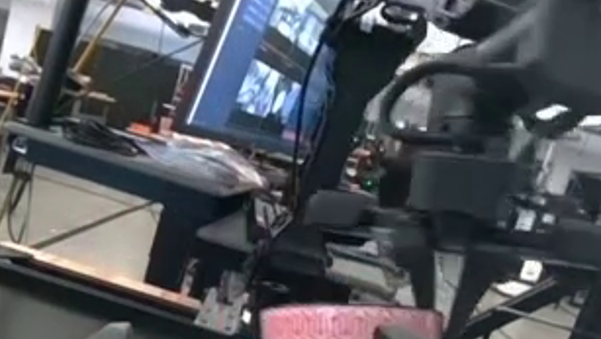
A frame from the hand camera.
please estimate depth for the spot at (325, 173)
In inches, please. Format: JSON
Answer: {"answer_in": 28.9}
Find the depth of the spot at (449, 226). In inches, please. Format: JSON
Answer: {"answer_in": 16.0}
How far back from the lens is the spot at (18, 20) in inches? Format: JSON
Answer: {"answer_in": 174.5}
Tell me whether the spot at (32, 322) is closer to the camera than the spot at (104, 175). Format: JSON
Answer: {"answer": true}
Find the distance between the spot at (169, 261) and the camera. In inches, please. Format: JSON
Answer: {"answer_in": 44.0}
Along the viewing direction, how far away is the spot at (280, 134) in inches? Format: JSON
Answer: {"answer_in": 42.3}
